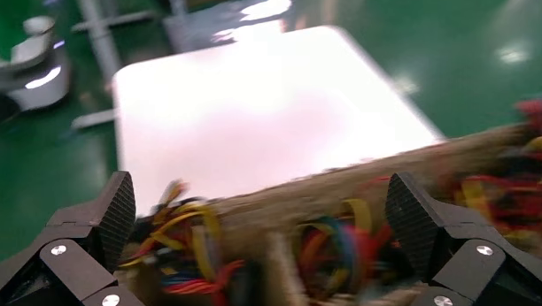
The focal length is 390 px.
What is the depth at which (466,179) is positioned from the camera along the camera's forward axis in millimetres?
346

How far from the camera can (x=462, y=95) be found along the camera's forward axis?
173.1cm

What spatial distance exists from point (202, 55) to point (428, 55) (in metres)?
1.374

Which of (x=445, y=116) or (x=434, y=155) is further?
(x=445, y=116)

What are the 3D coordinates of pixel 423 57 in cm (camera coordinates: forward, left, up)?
(194.0, -72.9, 46.3)

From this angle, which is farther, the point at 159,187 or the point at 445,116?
the point at 445,116

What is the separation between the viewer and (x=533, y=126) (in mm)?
310

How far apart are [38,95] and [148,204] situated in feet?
5.834

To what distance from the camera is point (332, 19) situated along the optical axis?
7.326ft

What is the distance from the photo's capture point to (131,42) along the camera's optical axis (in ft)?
8.048

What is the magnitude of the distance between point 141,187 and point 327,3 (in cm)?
203.6

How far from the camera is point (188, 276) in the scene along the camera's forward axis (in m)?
0.263

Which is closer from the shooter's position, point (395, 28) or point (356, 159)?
point (356, 159)

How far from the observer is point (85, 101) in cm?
215.4

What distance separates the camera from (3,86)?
6.192ft

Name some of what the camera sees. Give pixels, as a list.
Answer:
- wires (336, 252)

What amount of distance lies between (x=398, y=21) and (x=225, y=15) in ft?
3.357

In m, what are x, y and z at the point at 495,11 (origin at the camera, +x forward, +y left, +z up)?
(2.188, -1.193, 0.761)
